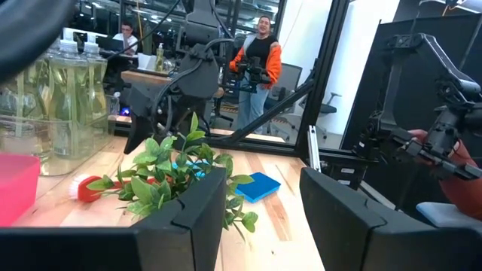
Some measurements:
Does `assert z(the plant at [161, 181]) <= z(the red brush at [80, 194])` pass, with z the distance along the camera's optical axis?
yes
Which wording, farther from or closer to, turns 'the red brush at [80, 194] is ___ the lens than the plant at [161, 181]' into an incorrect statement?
closer to
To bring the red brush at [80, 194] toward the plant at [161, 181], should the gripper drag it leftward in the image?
no
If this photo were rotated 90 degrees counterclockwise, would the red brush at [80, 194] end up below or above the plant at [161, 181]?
below
